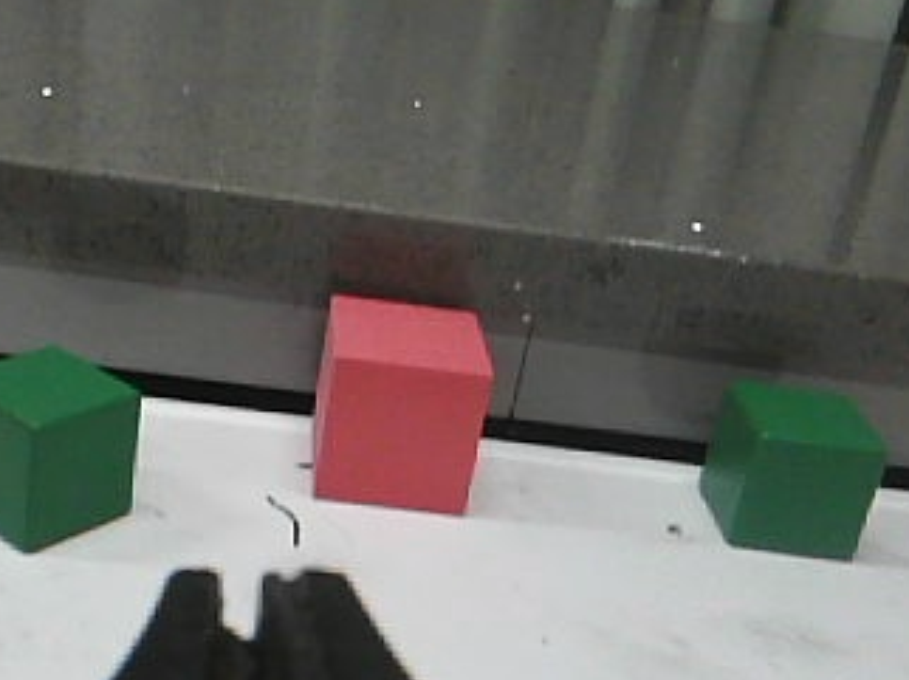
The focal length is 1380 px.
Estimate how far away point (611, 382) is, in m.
0.58
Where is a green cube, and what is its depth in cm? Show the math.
Pixel: (40, 447)
Edges: (38, 549), (47, 349)
Apparent size = sqrt((47 - 38)^2 + (549 - 349)^2) = 200 px
Actual size: about 7.2 cm
Distance from the camera = focal length * actual size / apparent size = 1380 * 7.2 / 200 = 49.7 cm
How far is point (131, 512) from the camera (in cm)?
50.0
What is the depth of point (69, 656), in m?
0.42
